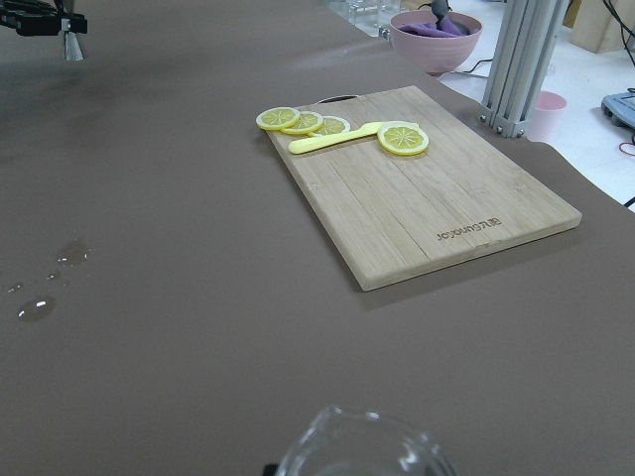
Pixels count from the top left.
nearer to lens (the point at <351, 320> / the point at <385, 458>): point at <385, 458>
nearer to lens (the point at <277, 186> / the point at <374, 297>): point at <374, 297>
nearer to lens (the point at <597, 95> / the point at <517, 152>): point at <517, 152>
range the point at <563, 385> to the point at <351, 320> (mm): 162
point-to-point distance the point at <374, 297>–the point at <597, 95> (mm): 819
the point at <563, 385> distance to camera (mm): 333
